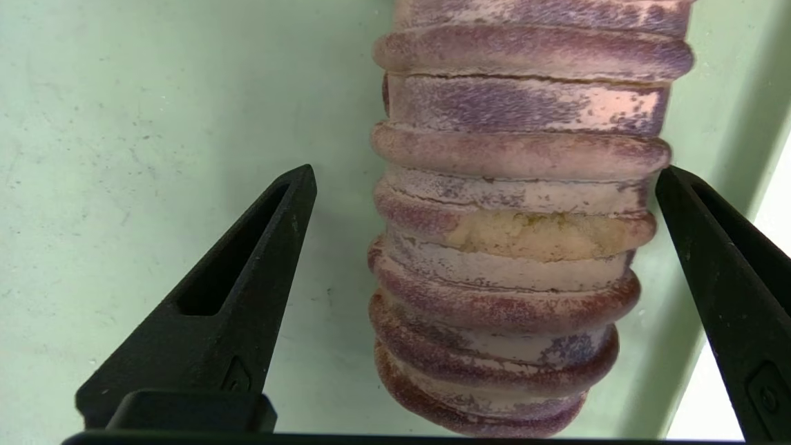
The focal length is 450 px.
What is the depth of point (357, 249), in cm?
13.5
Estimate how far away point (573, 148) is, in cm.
8.5
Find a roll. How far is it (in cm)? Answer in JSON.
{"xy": [526, 106], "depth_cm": 8.3}
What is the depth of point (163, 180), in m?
0.132
